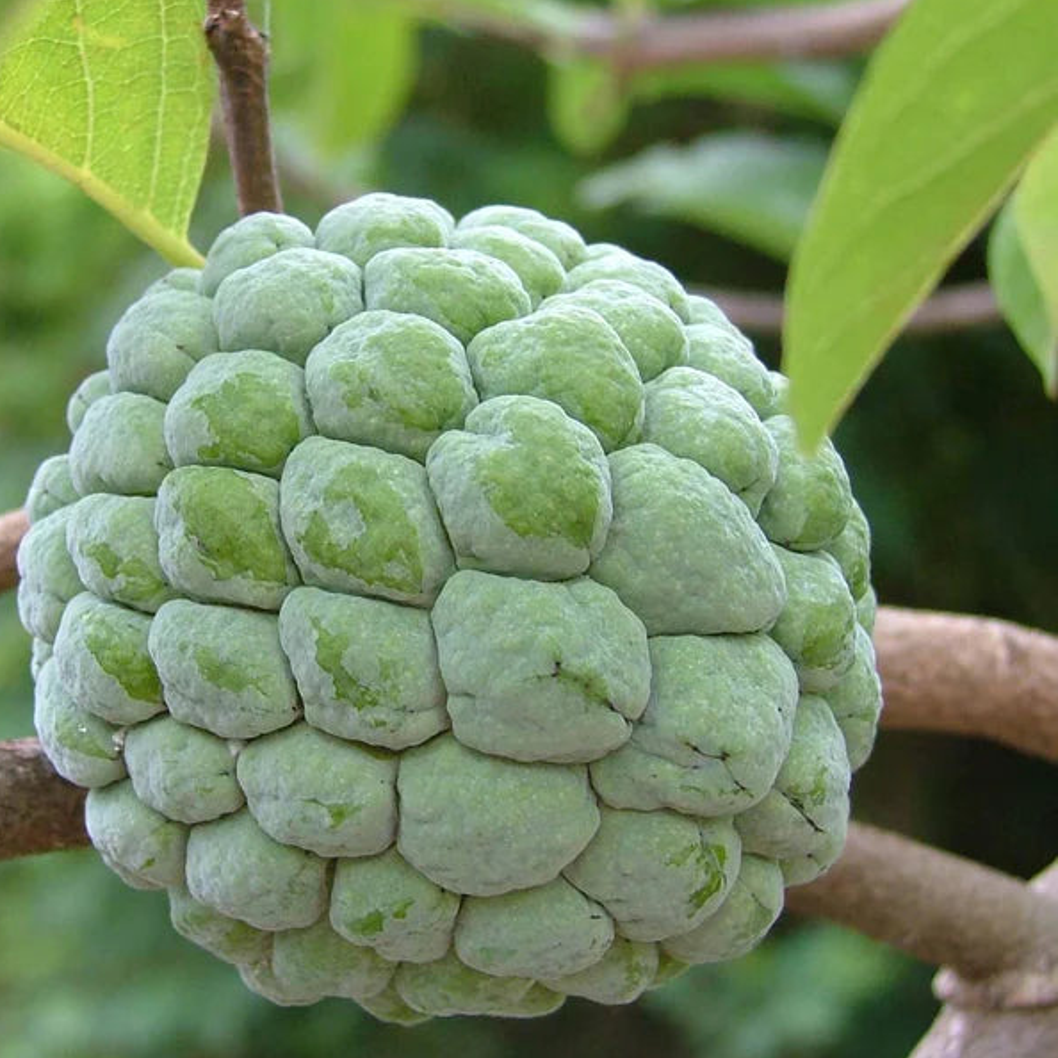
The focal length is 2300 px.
The distance from the camera to the green leaf located at (x=722, y=186) is 44.0cm.
